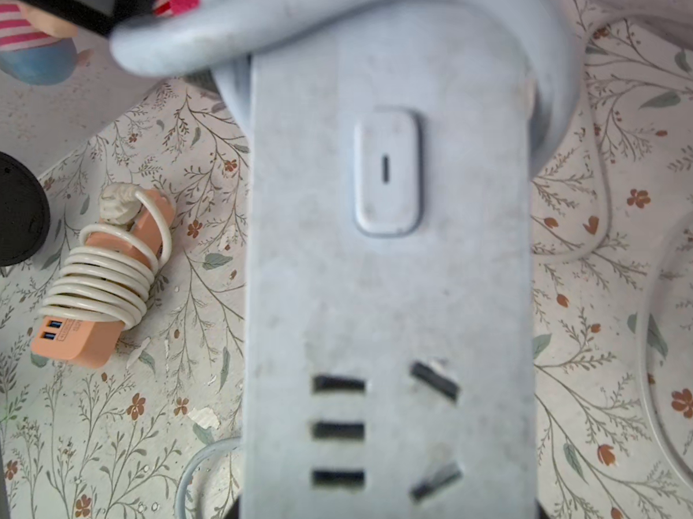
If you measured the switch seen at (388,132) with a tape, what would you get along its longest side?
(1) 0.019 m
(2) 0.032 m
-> (1) 0.019 m
